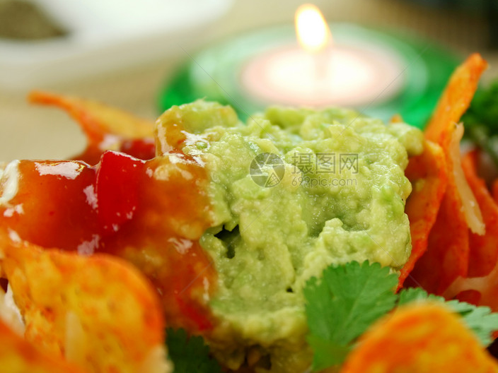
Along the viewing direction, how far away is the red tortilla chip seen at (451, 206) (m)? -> 0.236 m
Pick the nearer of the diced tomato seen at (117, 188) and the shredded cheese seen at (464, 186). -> the diced tomato
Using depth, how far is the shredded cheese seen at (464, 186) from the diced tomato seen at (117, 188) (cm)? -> 8.0 cm
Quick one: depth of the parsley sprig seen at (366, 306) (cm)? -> 20.2 cm
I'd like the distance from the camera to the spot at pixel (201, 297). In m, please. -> 0.204 m
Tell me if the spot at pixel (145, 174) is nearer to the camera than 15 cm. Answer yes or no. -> no
